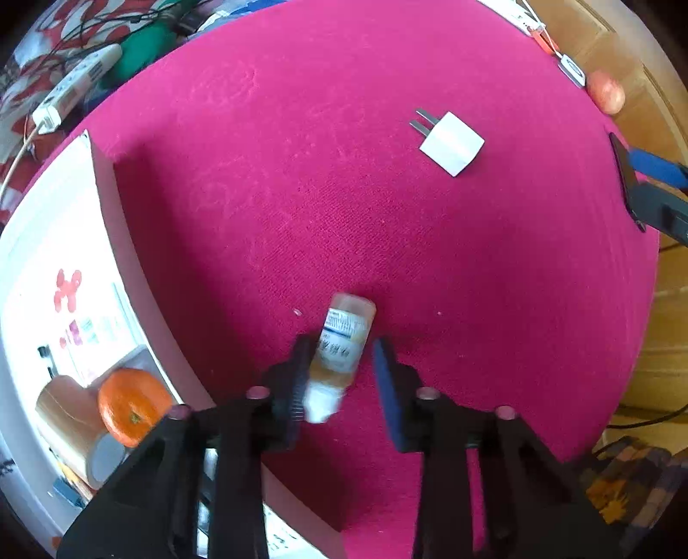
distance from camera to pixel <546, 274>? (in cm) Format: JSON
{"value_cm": 15.4}
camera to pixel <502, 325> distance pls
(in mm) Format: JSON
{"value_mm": 146}
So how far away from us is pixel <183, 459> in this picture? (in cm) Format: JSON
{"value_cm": 5.0}
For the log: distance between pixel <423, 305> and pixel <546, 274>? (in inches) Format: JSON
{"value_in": 4.4}
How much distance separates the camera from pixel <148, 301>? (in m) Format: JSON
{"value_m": 0.113}
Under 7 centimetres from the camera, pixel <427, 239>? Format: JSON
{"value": false}
